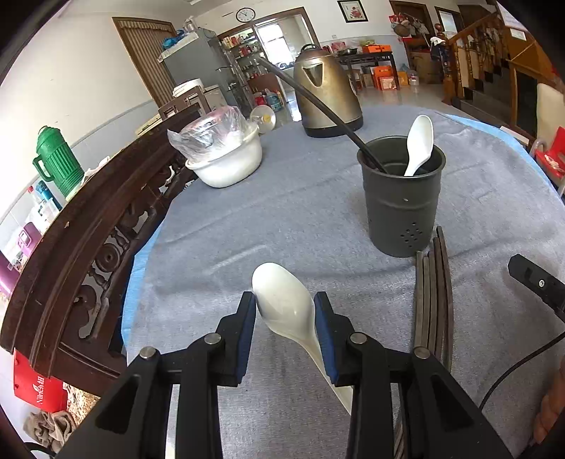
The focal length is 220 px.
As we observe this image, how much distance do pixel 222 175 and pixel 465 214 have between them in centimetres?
41.8

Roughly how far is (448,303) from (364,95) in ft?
12.12

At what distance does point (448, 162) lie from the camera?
10.42 inches

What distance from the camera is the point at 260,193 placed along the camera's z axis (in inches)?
14.65

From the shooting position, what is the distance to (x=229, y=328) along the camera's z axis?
8.5 centimetres

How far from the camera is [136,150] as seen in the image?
41.3cm

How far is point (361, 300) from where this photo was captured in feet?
0.61

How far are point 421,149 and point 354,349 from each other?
17.8cm

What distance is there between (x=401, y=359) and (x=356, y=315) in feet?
0.38

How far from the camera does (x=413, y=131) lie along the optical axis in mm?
154

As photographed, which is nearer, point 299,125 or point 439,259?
point 439,259

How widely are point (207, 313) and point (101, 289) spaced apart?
265 millimetres

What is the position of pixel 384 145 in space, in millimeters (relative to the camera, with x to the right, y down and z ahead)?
(100, -95, 181)

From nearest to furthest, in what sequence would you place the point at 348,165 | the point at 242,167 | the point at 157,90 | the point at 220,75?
the point at 348,165 < the point at 242,167 < the point at 157,90 < the point at 220,75

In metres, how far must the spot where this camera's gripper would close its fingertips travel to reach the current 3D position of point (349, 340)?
0.06

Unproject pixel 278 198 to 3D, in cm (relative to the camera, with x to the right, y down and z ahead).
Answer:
(-0.6, -7.0, 34.5)

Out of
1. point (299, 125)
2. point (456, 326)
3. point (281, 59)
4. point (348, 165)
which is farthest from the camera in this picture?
point (281, 59)

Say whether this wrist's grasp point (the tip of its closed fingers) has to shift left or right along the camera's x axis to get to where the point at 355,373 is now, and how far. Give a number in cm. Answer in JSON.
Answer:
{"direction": "right", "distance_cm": 2.6}

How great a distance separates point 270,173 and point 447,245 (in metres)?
0.34

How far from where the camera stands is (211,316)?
0.23 meters

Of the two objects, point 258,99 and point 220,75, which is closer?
point 220,75

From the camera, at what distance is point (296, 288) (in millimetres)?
121

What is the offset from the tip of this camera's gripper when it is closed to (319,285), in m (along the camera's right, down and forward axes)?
(0.038, 0.009, 0.082)

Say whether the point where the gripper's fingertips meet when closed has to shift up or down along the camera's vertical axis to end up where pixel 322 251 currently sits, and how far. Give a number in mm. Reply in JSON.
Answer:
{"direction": "up", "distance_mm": 25}

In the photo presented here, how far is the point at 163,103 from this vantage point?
71.03 inches

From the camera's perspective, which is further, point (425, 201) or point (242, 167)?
point (242, 167)

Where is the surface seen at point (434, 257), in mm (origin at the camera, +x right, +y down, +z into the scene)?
(152, 15, 177)
